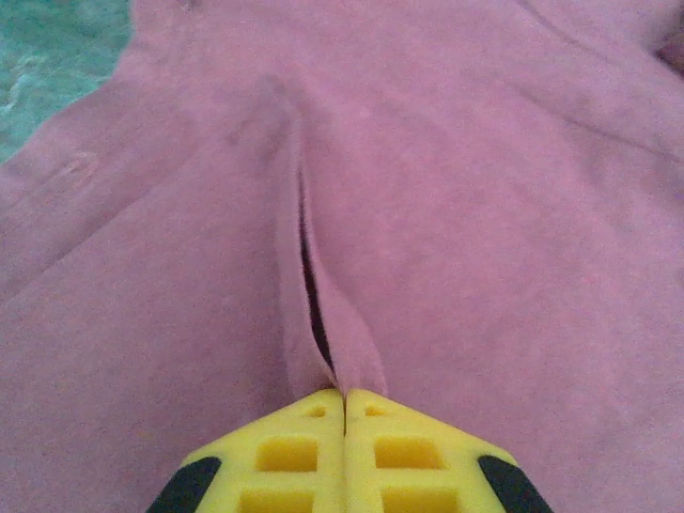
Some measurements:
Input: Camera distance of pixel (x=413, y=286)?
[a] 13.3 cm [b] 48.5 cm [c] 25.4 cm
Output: a
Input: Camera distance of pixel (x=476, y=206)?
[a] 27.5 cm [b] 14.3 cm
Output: b
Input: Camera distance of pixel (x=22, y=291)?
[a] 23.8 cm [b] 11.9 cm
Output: b
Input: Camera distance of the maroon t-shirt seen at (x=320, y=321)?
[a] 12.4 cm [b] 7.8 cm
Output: a
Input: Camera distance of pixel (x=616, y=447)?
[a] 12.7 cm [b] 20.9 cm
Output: a
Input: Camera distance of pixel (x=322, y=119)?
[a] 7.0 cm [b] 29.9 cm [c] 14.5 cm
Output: c
